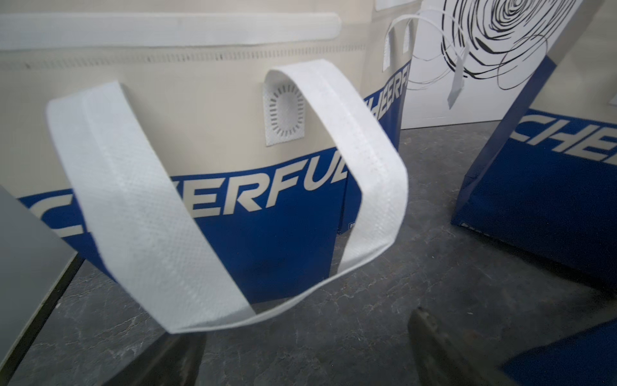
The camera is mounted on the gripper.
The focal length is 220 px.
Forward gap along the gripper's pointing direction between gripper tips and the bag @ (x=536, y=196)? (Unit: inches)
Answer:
6 inches or so.
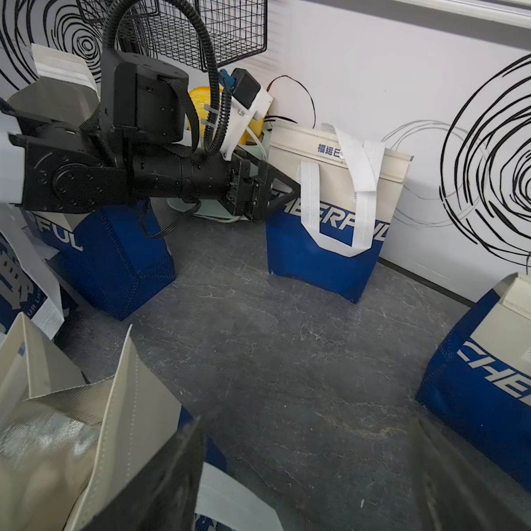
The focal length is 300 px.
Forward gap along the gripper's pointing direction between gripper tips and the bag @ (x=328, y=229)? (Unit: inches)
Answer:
14 inches or so.
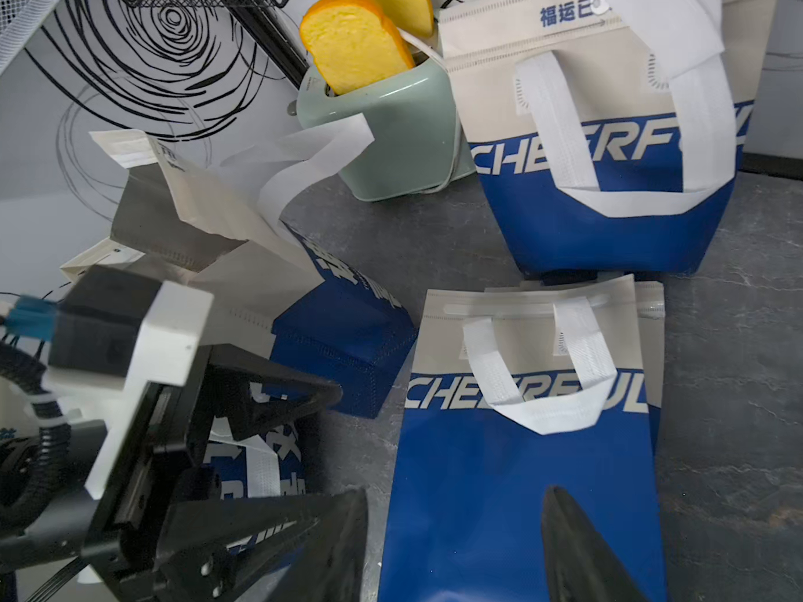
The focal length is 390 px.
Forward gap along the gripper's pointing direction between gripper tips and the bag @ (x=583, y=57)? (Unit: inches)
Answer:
8 inches or so.
